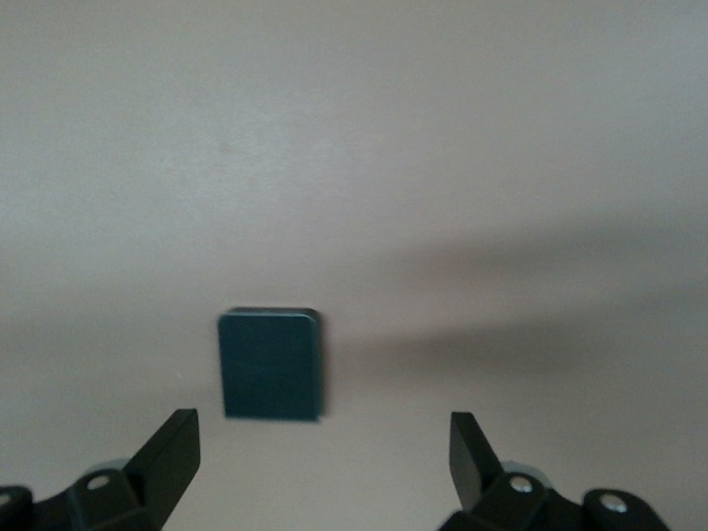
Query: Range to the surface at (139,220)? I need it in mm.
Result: about 311 millimeters
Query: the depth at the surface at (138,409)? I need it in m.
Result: about 0.334 meters
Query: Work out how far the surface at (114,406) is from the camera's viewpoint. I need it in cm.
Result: about 33.6 centimeters
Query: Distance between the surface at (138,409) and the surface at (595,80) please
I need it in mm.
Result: about 402 millimeters
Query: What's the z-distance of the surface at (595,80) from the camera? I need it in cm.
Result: about 26.8 centimeters
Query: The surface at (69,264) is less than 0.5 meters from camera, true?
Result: yes
